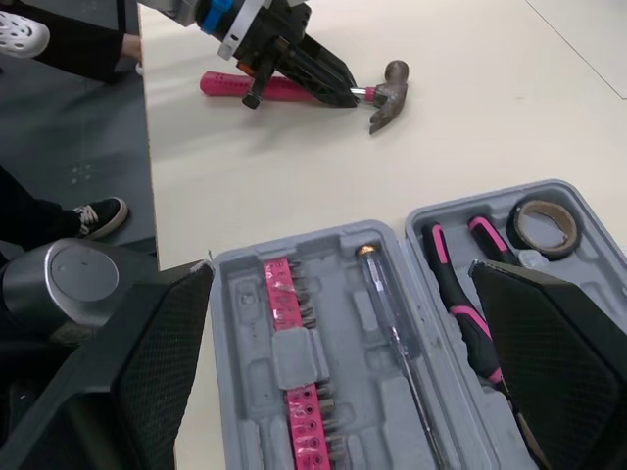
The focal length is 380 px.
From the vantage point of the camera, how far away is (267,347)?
0.222 meters

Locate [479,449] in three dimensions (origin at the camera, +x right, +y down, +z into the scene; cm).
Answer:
(7.9, 10.2, 18.4)

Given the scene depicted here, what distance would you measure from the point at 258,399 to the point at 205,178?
167 millimetres

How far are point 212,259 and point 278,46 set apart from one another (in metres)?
0.165

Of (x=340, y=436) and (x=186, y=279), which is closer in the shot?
(x=186, y=279)

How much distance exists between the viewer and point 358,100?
323 mm

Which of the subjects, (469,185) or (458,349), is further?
(469,185)

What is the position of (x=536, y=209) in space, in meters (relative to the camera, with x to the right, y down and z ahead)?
(0.148, -0.019, 0.254)

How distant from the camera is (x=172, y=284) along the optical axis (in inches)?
3.08

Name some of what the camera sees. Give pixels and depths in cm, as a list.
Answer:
- tape roll (522, 229): 24.5 cm
- case (240, 294): 24.1 cm
- pliers (457, 294): 22.2 cm
- screwdriver (393, 332): 21.8 cm

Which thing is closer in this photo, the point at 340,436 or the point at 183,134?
the point at 340,436

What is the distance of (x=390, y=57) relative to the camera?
35.0 centimetres

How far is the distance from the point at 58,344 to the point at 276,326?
0.695 feet

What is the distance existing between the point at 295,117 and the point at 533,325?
27.7 centimetres

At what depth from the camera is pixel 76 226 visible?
1.109 metres

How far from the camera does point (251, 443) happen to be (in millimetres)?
195

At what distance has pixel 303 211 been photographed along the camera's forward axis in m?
0.272

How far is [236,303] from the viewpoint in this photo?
23.9cm
